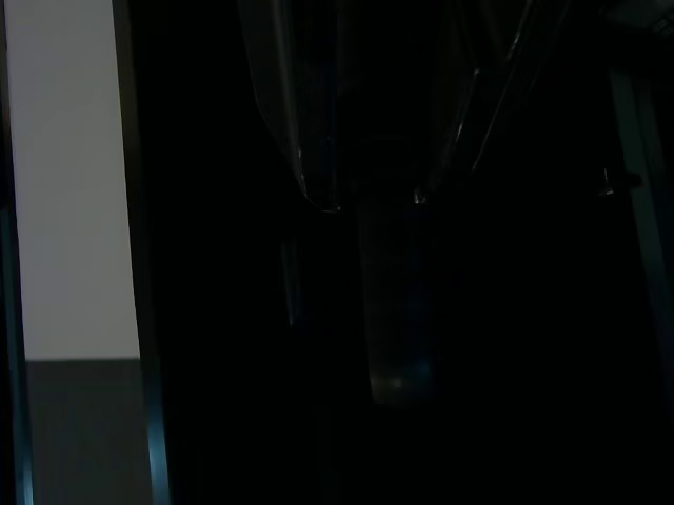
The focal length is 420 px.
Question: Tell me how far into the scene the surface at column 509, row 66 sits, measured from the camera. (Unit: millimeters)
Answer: 61mm

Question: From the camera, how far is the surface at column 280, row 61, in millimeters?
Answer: 64mm

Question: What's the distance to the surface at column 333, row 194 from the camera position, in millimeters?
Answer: 83mm

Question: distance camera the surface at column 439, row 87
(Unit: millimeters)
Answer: 73mm

